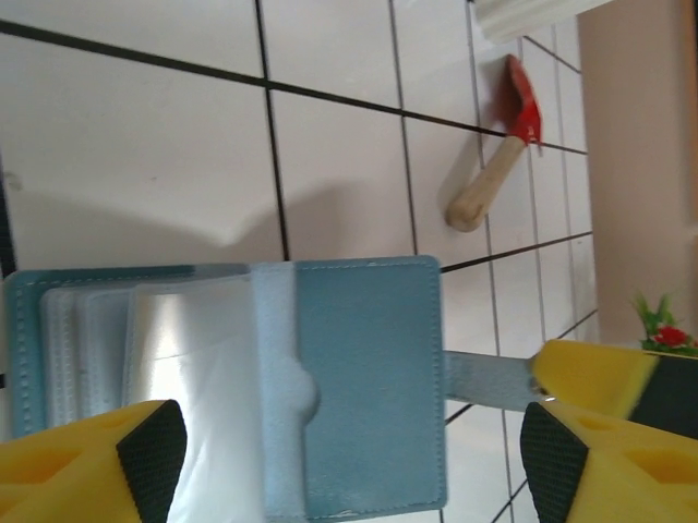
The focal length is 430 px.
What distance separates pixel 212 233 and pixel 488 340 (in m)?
0.24

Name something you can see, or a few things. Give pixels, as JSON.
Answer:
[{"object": "clear sleeves", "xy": [185, 360]}]

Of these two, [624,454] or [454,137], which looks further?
[454,137]

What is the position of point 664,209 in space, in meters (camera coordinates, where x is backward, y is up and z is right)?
(-0.541, 0.069, 0.403)

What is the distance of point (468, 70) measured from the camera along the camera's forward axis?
12.69 inches

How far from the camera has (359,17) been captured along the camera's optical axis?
0.23 meters

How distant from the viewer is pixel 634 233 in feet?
1.85

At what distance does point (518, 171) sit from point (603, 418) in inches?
13.48

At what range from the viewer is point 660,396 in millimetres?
139

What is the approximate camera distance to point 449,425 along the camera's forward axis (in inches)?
11.30

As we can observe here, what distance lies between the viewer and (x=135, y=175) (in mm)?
148

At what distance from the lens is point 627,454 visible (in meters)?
0.07

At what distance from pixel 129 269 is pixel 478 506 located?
294 mm

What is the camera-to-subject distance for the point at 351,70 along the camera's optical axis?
8.99 inches

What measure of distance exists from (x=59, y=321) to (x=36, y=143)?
54 millimetres

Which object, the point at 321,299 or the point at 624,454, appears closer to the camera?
the point at 624,454

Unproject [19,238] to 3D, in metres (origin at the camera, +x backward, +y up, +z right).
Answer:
(-0.123, 0.007, -0.095)

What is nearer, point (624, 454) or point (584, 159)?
point (624, 454)
